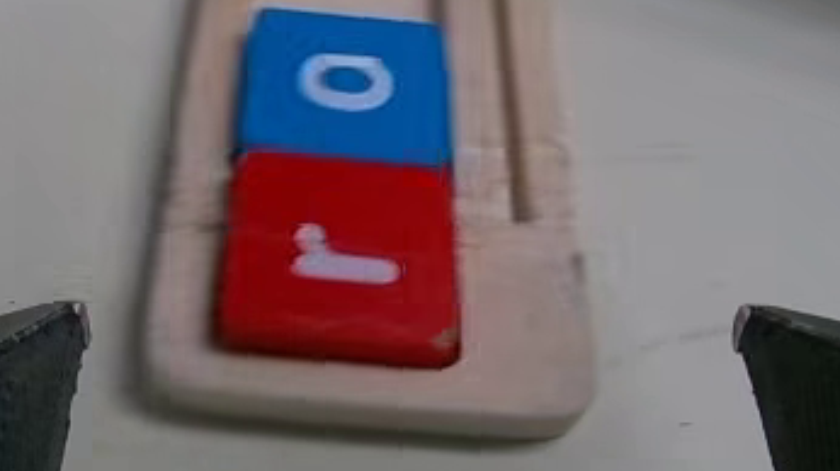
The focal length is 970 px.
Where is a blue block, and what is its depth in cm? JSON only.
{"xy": [355, 88], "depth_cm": 15.8}
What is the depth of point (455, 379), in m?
0.13
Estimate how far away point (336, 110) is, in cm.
15.4
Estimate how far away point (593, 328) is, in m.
0.14
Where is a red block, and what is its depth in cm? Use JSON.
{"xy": [338, 253], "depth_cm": 13.6}
